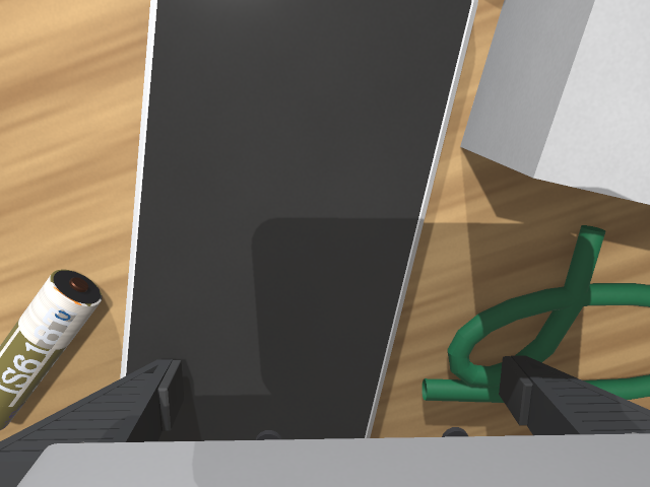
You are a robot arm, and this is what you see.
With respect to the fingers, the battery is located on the left.
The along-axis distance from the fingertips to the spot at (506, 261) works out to 0.01 meters.
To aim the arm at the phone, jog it 0.02 meters left and 0.05 meters up.
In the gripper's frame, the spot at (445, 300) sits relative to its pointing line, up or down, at 0.02 meters up.
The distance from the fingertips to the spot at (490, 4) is 0.10 meters.
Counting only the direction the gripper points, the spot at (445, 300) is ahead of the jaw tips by 0.01 meters.
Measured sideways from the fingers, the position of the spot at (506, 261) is 0.05 meters right.
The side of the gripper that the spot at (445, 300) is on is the right.
